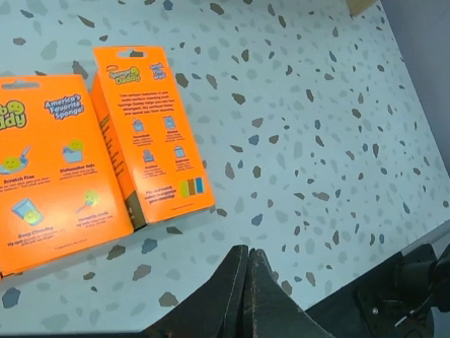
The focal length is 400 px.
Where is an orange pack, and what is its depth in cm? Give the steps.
Location: (36, 161)
Opposite edges: (10, 79), (67, 254)
Size in pixels = √((67 − 10)² + (254 − 79)²) = 184 px
True size ≈ 14.9 cm
Distance = focal length × true size / size in pixels = 400 × 14.9 / 184 = 32.4 cm
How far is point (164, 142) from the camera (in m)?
0.35
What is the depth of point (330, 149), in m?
0.58
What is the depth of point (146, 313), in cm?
37.3
